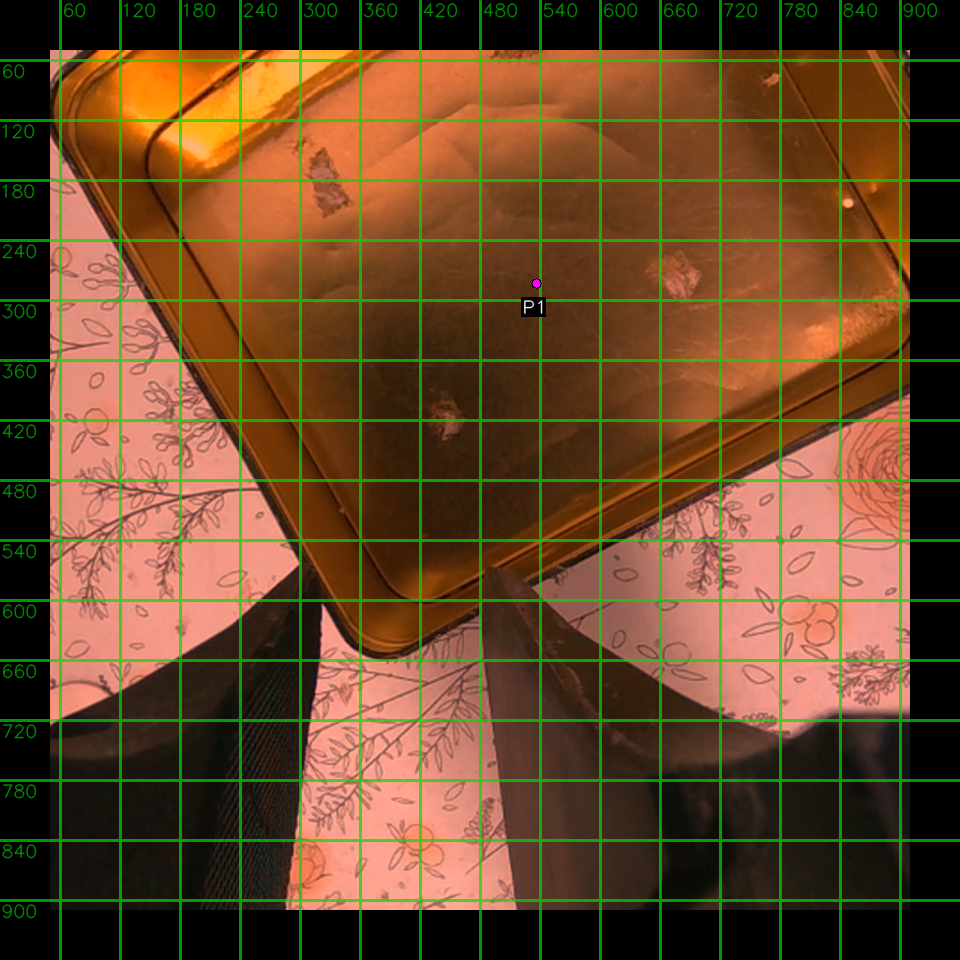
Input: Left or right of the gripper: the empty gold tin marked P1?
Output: Right, I think.
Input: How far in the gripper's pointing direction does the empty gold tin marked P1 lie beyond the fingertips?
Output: 4.2 inches forward.
